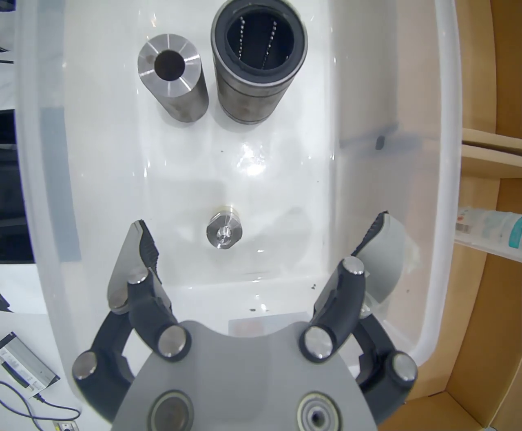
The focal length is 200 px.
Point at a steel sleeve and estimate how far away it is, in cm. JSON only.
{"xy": [171, 78], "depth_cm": 12.1}
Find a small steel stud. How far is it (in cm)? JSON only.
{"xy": [223, 233], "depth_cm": 13.3}
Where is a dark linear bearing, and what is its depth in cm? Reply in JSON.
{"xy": [259, 61], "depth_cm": 12.9}
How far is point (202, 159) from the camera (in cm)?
17.2
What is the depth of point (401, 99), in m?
0.11
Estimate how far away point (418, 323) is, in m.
0.10
